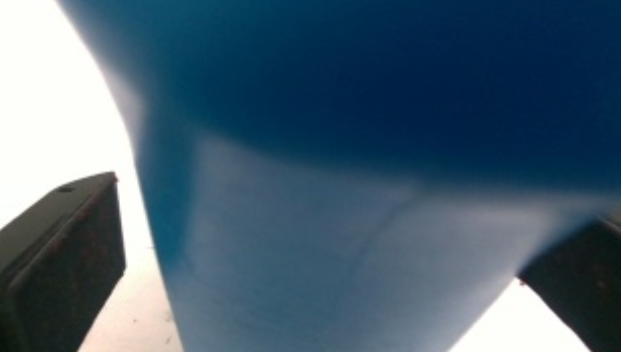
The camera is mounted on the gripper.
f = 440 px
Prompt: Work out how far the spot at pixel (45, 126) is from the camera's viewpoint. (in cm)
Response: 20.1 cm.

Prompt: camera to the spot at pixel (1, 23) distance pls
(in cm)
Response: 23.8 cm.

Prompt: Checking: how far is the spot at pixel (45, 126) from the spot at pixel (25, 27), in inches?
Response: 3.2 in.

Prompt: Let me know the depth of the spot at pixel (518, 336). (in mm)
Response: 173 mm.

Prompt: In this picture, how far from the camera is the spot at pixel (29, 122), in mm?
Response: 201 mm.

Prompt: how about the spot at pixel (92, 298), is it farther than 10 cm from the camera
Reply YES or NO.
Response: NO.

